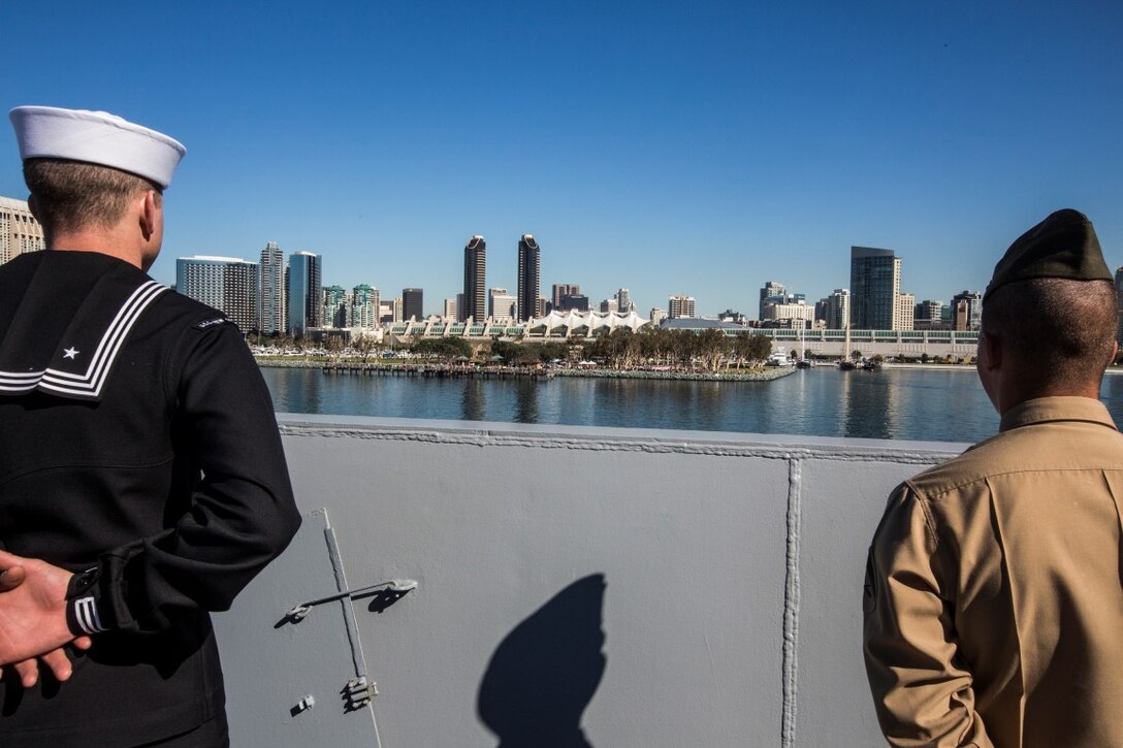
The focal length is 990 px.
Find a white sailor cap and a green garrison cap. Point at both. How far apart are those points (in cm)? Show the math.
White sailor cap: pixel (96, 140), depth ≈ 142.2 cm
Green garrison cap: pixel (1054, 253), depth ≈ 130.3 cm
Offset in the image plane ≈ 133.4 cm
Depth offset = 142.2 - 130.3 = 11.9 cm
Distance = √(offset in the image plane² + depth offset²) = √(133.4² + 11.9²) = 133.9 cm
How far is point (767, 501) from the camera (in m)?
1.98
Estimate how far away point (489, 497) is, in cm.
210.6
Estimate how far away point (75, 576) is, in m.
1.34
